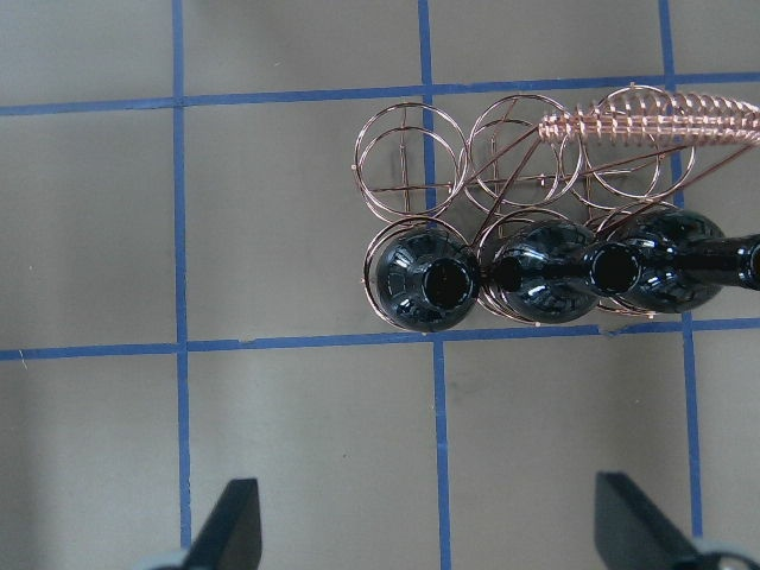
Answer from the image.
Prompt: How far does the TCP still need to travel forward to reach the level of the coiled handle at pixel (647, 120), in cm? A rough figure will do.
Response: 5 centimetres ahead.

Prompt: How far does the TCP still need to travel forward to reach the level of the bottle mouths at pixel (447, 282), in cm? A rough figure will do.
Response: 11 centimetres ahead.

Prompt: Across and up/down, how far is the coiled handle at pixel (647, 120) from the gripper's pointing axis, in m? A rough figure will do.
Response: You'd move 0.09 metres right and 0.12 metres up.

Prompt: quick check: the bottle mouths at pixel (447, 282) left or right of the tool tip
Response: Pretty sure it's right.

